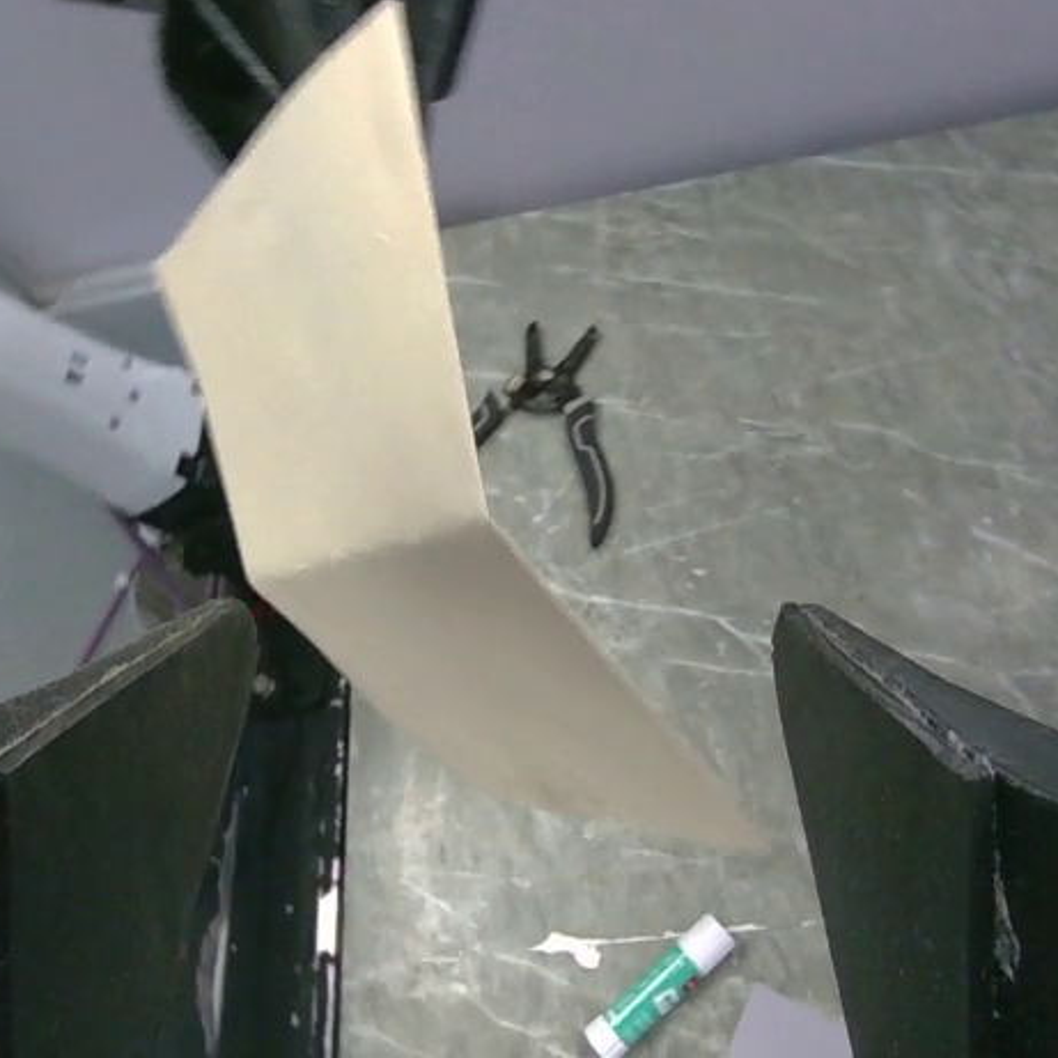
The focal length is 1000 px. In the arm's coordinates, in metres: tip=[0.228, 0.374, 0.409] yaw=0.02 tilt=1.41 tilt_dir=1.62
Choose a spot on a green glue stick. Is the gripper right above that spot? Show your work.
Green glue stick: pixel (705, 944)
Going straight down, the gripper lands at: (524, 649)
Error right in the image ~ 0.004 m
Error up in the image ~ 0.000 m
Image right, in the arm's axes = (cos(yaw), sin(yaw)) = (cos(0.02), sin(0.02)) = (1.000, 0.020)
Image up, in the arm's axes = (-sin(yaw), cos(yaw)) = (-0.020, 1.000)
Move = error right * image right + error up * image up = 0.004 * (1.000, 0.020) + 0.000 * (-0.020, 1.000) = (0.004, 0.000) m
Target = tip + move = (0.228, 0.374) + (0.004, 0.000) = (0.232, 0.374) m
Length of the move = sqrt(0.004**2 + 0.000**2) = 0.004 m
Lined up (within 0.02 m)? 0.004 < 0.02, so yes
